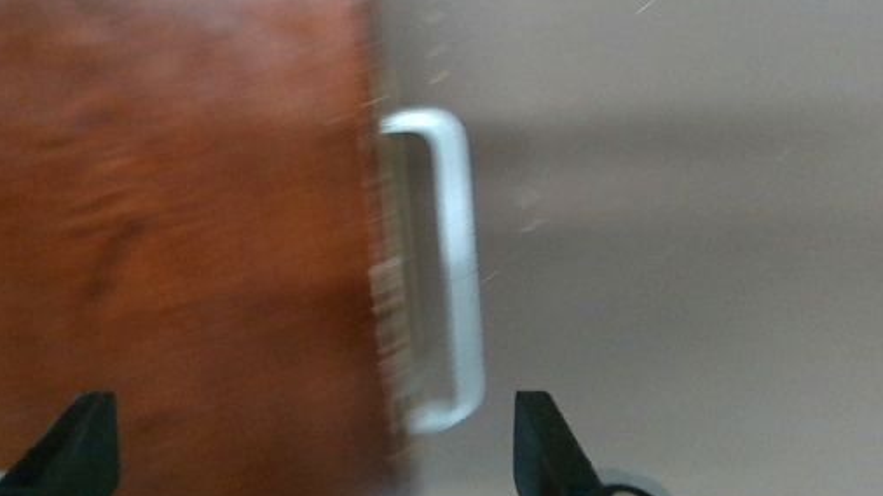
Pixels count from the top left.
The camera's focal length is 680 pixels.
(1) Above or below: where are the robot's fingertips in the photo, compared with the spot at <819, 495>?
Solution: above
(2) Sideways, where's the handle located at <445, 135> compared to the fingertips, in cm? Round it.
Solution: right by 7 centimeters
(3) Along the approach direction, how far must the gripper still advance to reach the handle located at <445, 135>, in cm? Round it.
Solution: 31 centimeters
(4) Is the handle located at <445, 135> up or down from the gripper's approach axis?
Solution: up
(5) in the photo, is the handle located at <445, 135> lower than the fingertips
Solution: no
